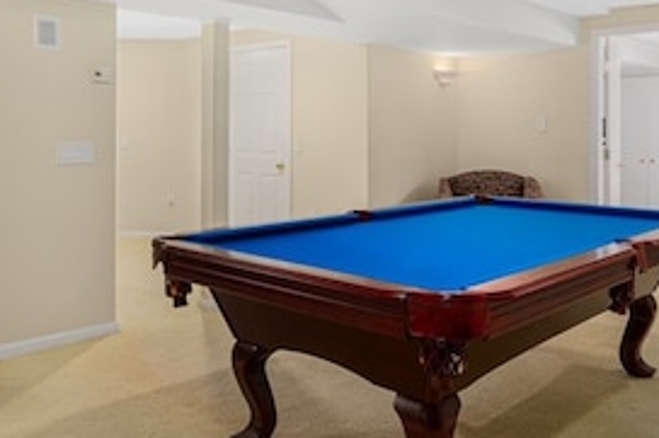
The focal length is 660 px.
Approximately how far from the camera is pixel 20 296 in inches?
139

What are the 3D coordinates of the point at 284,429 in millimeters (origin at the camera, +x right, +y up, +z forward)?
(-197, -837, 2806)

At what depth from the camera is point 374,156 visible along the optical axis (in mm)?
5853

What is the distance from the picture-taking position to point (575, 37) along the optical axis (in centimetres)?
580

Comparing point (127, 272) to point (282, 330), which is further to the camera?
point (127, 272)

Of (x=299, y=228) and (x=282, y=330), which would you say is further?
(x=299, y=228)

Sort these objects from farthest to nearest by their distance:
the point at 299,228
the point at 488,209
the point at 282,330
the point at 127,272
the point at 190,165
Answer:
the point at 190,165
the point at 127,272
the point at 488,209
the point at 299,228
the point at 282,330

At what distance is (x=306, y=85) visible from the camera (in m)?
6.17

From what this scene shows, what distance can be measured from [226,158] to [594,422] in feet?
8.54

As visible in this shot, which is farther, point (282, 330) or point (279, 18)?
point (279, 18)

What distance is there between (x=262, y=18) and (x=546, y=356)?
2631 mm

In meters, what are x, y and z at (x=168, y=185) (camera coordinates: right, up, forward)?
(-1.80, 0.39, 7.18)

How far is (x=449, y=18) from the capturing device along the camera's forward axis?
4.35 m

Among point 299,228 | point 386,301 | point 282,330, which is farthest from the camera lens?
point 299,228

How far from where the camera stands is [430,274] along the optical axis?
7.15ft

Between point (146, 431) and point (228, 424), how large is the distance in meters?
0.33

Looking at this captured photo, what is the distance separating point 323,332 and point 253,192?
14.9 feet

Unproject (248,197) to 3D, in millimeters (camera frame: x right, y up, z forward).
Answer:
(-847, 244, 6685)

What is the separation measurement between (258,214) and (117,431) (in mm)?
4047

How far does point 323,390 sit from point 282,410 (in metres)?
0.28

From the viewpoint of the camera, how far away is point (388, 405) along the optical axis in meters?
3.06

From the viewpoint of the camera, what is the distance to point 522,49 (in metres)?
6.06

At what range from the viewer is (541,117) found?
6.15m
